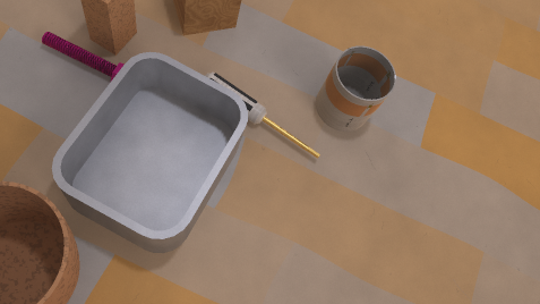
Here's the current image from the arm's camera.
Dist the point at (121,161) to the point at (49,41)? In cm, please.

10.4 centimetres

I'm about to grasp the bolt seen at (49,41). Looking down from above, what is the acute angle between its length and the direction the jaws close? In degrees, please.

25°

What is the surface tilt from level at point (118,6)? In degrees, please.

90°

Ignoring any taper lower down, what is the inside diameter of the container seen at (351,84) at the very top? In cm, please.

4.2 centimetres

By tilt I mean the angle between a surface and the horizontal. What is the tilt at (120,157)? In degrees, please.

0°

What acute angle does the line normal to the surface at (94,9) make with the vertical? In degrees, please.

90°

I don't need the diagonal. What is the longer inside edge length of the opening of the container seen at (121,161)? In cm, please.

10.0 centimetres

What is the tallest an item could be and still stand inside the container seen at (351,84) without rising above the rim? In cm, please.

4.9 centimetres

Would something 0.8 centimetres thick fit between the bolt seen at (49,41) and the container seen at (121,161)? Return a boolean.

False

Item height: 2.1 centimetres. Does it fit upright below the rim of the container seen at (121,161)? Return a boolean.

True

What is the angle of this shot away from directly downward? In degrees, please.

24°

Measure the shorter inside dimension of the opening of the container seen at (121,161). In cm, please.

7.9 centimetres

